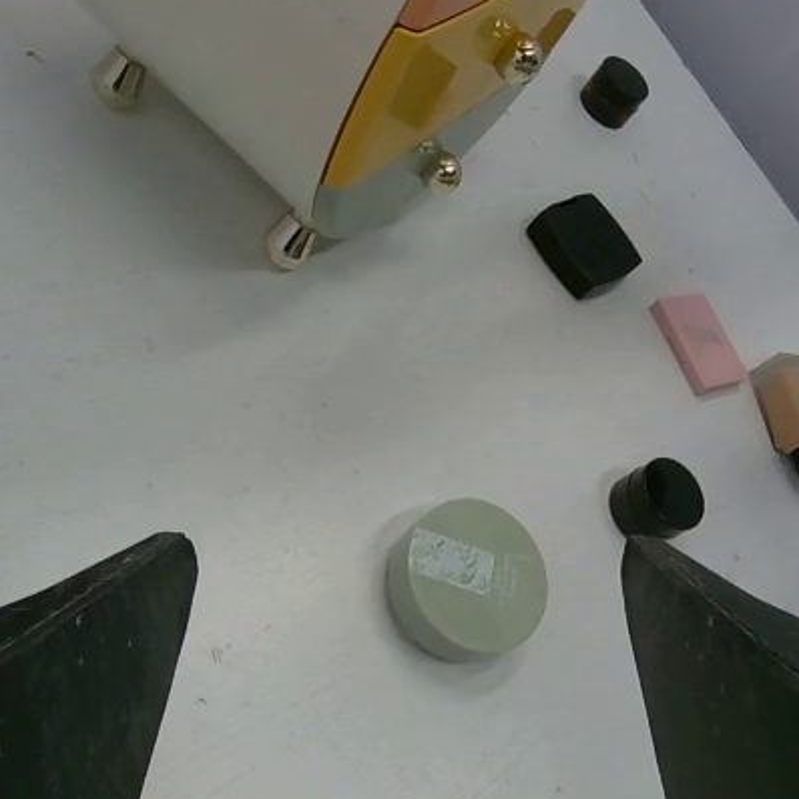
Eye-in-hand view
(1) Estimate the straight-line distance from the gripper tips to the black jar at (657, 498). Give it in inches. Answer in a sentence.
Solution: Distance is 12.7 inches.
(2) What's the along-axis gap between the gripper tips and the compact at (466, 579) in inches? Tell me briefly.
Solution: About 4.4 inches, forward only.
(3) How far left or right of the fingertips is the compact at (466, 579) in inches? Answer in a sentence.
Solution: My estimate is 0.8 inches right.
